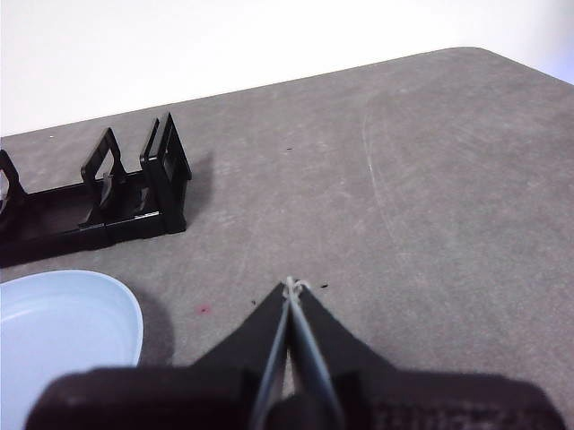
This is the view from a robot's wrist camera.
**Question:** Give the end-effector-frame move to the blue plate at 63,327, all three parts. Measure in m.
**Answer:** 0.172 left, 0.116 down and 0.147 forward

